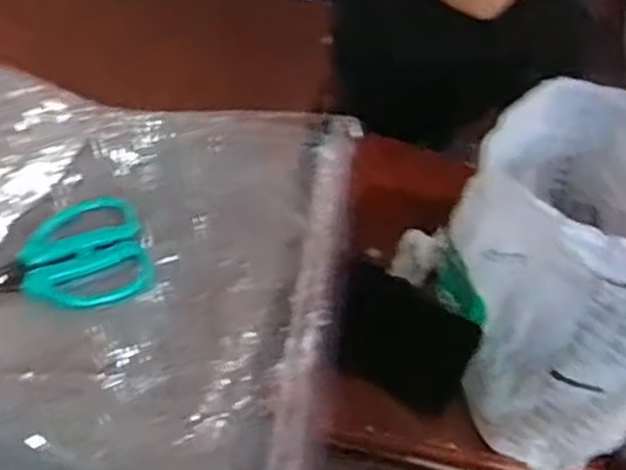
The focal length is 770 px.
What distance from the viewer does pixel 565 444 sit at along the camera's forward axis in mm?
811

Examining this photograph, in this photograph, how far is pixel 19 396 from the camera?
0.461 metres

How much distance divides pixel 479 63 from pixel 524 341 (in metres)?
0.457

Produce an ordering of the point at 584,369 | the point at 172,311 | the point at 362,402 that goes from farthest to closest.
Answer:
the point at 362,402
the point at 584,369
the point at 172,311

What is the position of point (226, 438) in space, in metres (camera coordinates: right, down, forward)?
(-0.053, 0.122, 0.458)

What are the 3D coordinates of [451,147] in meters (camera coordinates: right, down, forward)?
(0.205, -0.132, 1.167)

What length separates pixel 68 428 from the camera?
0.449 meters

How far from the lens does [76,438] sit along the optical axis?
44.6 centimetres

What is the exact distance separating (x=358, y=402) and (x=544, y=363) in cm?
21.5

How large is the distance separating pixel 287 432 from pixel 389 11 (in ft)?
2.569

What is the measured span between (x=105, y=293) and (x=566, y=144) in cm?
57.6

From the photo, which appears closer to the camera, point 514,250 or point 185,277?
point 185,277

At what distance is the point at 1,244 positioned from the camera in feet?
1.737

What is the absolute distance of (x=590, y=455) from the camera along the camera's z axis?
0.805 meters

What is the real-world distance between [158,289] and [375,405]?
1.441 feet

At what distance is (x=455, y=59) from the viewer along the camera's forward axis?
43.75 inches

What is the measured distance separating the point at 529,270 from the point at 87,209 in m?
0.445

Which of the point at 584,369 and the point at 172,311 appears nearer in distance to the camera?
the point at 172,311

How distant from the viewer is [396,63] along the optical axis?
3.707 ft

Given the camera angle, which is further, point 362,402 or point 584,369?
point 362,402

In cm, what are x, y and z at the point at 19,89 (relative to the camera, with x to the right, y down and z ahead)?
(-22.4, -11.1, 56.7)

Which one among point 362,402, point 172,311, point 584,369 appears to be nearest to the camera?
point 172,311

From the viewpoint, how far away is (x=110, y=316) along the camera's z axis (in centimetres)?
50.5
